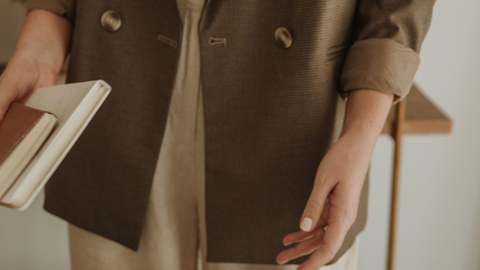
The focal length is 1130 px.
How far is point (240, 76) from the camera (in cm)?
139.4
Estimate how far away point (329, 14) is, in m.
1.315
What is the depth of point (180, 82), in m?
1.444
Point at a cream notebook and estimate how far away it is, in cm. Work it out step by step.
Position in the image: (60, 138)
Edge pixels: (14, 207), (96, 79)
Apparent size = sqrt((96 - 14)**2 + (207 - 79)**2) = 152 px
Actual size ~ 14.8 cm
Depth = focal length * actual size / apparent size = 1130 * 14.8 / 152 = 110.0 cm
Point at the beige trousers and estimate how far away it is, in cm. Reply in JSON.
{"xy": [180, 197], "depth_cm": 152.3}
